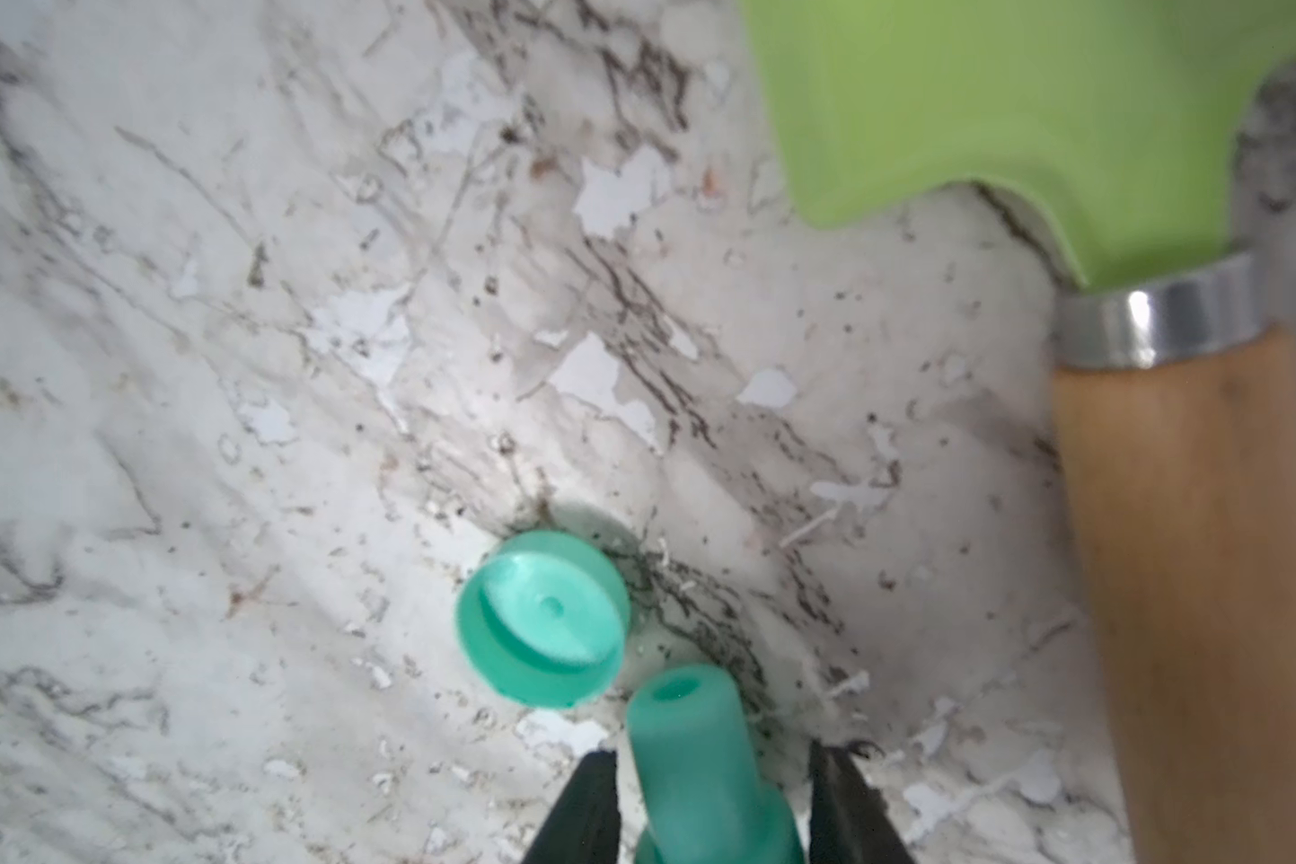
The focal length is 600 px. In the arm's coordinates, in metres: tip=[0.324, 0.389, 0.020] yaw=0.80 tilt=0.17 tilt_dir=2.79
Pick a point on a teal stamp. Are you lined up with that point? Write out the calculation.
Teal stamp: at (703, 806)
Where the gripper would land: (701, 790)
Gap right in the image ~ 0.001 m
Gap up in the image ~ 0.006 m (measured parallel to the ground, though from here the point appears below the landing spot)
Image right, in the arm's axes = (cos(yaw), sin(yaw)) = (cos(0.80), sin(0.80)) = (0.697, 0.717)
Image up, in the arm's axes = (-sin(yaw), cos(yaw)) = (-0.717, 0.697)
Move = gap right * image right + gap up * image up = 0.001 * (0.697, 0.717) + 0.006 * (-0.717, 0.697) = (-0.004, 0.005) m
Goal = tip + move = (0.324, 0.389) + (-0.004, 0.005) = (0.320, 0.394) m
Distance to move = sqrt((-0.004)**2 + 0.005**2) = 0.006 m
Lined up (within 0.02 m)? 0.006 < 0.02, so yes
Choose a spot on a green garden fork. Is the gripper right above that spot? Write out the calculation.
Green garden fork: at (1090, 50)
Where the gripper would land: (701, 790)
Gap right in the image ~ 0.040 m
Gap up in the image ~ 0.095 m
Image right, in the arm's axes = (cos(yaw), sin(yaw)) = (cos(0.80), sin(0.80)) = (0.697, 0.717)
Image up, in the arm's axes = (-sin(yaw), cos(yaw)) = (-0.717, 0.697)
Move = gap right * image right + gap up * image up = 0.040 * (0.697, 0.717) + 0.095 * (-0.717, 0.697) = (-0.040, 0.095) m
Goal = tip + move = (0.324, 0.389) + (-0.040, 0.095) = (0.284, 0.484) m
Distance to move = sqrt((-0.040)**2 + 0.095**2) = 0.103 m
Lined up (within 0.02 m)? 0.103 >= 0.02, so no
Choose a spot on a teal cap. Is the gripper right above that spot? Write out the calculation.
Teal cap: at (544, 619)
Where the gripper would land: (701, 790)
Gap right in the image ~ -0.027 m
Gap up in the image ~ 0.022 m
Image right, in the arm's axes = (cos(yaw), sin(yaw)) = (cos(0.80), sin(0.80)) = (0.697, 0.717)
Image up, in the arm's axes = (-sin(yaw), cos(yaw)) = (-0.717, 0.697)
Move = gap right * image right + gap up * image up = -0.027 * (0.697, 0.717) + 0.022 * (-0.717, 0.697) = (-0.035, -0.004) m
Goal = tip + move = (0.324, 0.389) + (-0.035, -0.004) = (0.289, 0.385) m
Distance to move = sqrt((-0.035)**2 + (-0.004)**2) = 0.035 m
Lined up (within 0.02 m)? 0.035 >= 0.02, so no
